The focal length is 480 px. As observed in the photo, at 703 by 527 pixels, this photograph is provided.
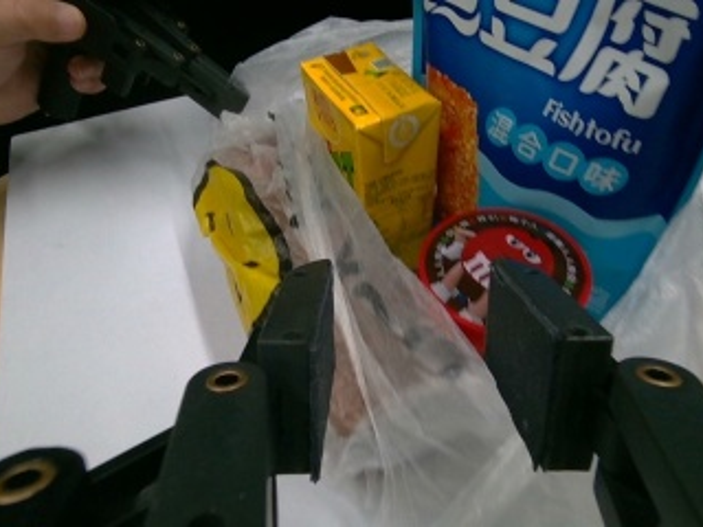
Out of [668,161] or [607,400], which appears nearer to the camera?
[607,400]

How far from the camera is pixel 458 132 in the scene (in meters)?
0.216

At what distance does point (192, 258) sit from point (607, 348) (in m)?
0.267

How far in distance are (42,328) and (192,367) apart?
3.74 inches

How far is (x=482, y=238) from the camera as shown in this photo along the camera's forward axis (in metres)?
0.185

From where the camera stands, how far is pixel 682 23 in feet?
0.420

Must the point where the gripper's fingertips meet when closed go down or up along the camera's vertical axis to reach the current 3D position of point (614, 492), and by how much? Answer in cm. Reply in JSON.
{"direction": "down", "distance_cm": 2.6}

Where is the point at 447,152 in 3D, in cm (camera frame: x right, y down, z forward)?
(4.6, -5.3, 22.8)

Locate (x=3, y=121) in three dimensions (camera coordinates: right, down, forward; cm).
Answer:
(-24.4, -10.0, 34.3)

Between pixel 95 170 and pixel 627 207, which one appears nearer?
pixel 627 207

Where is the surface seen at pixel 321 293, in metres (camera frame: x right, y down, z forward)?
(-0.005, 0.005, 0.087)

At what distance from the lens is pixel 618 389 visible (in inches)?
2.58

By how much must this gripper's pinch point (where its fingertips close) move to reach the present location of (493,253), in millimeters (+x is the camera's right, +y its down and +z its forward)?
(40, -10, 67)

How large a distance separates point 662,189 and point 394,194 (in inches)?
4.23

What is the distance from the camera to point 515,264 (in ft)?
0.320

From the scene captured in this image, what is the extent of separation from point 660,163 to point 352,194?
0.112 meters

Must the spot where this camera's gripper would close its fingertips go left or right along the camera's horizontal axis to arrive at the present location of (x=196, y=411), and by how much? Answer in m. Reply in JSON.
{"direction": "left", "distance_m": 0.033}

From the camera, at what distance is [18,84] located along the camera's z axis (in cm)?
32.9

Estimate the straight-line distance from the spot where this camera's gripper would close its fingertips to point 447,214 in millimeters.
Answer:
144

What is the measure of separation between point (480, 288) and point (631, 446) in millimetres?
111

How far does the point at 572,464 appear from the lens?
2.96 inches

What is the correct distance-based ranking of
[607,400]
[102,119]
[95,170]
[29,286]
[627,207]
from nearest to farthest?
[607,400], [627,207], [29,286], [95,170], [102,119]

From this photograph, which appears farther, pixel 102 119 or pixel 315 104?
pixel 102 119

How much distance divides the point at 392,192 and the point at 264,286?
7.2 centimetres

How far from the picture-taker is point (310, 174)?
0.722 feet

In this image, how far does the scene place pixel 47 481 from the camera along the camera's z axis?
0.054 meters

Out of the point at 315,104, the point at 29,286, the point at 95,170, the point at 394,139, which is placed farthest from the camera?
the point at 95,170
